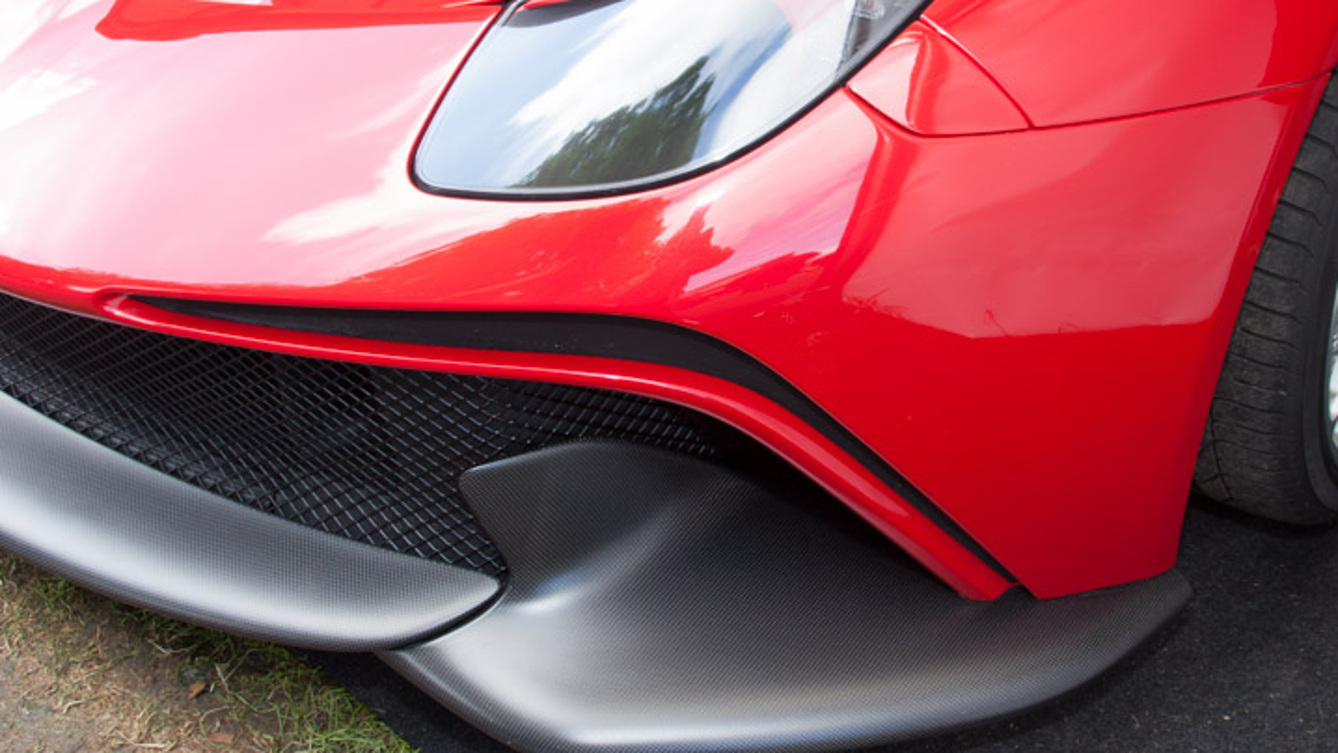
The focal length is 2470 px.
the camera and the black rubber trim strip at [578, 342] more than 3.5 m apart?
nope

